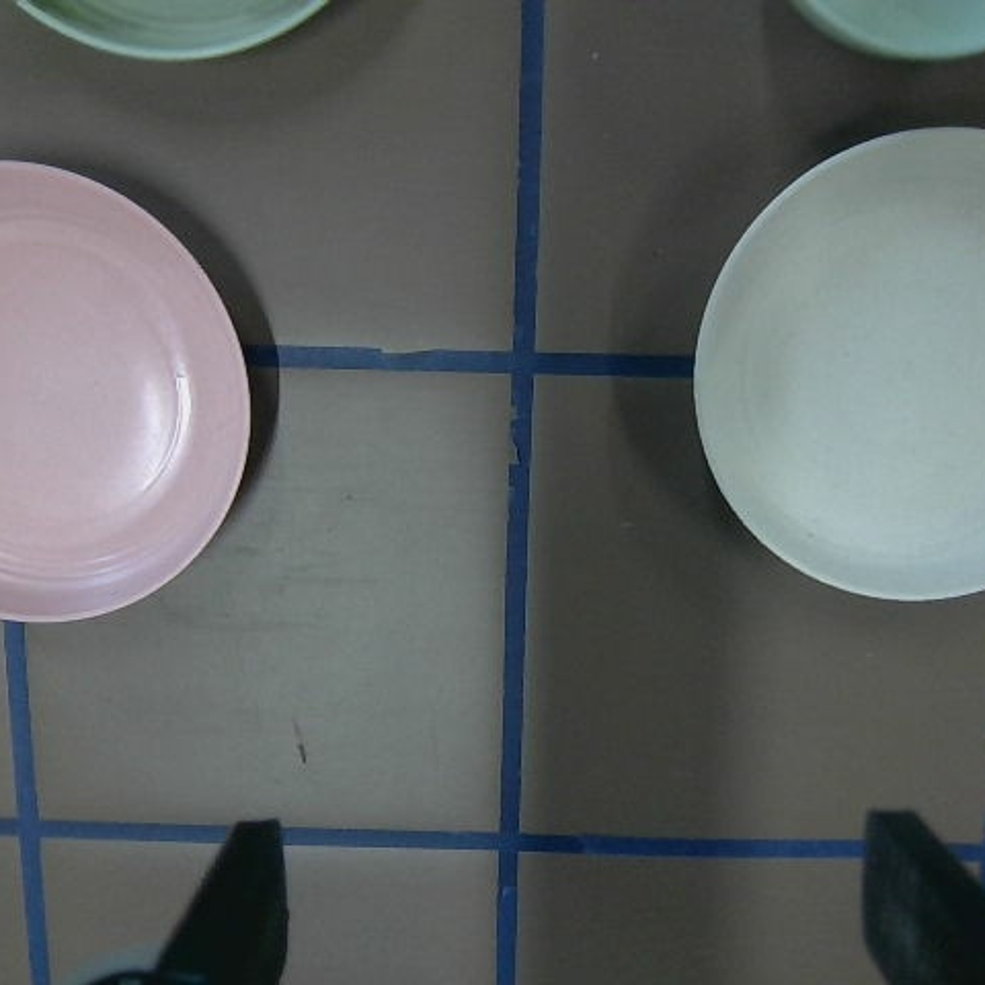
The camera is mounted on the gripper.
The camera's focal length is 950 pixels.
(1) On which side, left or right, of the fingers is the cream plate at 920,360?
Solution: Easy: right.
(2) In the picture from the camera on the wrist, what's the up/down difference between the cream plate at 920,360 and the gripper's direction line? Roughly is fine.
Solution: 0.09 meters up in the tool frame.
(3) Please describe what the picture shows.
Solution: The picture shows a pink plate and a whitish plate on a grey-brown surface marked with crossing blue lines, with parts of green dishes at the top and two dark gripper fingers at the bottom.
(4) Tell me the sideways offset of the pink plate at 33,390 relative to the end effector. Roughly is fine.
Solution: It comes to 0.23 meters to the left.
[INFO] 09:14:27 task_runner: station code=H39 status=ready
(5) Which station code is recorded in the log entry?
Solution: H39
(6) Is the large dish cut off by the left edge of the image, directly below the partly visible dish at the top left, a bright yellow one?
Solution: No, it is pink.
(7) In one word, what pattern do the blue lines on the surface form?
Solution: Grid
(8) With 0.15 meters more along my pointing direction, would I still be short of the pink plate at 33,390? (Y/N)
Solution: Y
